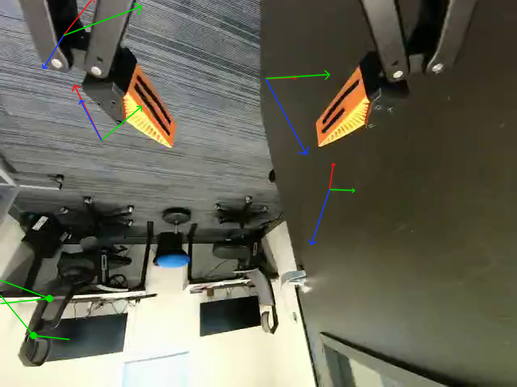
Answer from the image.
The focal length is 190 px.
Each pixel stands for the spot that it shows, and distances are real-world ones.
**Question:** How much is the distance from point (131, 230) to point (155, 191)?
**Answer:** 1.06m.

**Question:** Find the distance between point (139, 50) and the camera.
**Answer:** 0.86m.

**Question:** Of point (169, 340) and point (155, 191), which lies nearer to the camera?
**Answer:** Point (155, 191).

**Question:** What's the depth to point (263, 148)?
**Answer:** 1.53m.

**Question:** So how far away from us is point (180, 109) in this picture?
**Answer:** 1.14m.

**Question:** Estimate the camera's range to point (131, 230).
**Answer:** 2.49m.

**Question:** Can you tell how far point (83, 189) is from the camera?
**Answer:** 1.66m.

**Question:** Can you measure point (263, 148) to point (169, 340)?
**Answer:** 2.61m.

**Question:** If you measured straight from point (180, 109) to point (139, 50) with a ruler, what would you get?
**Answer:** 0.33m.

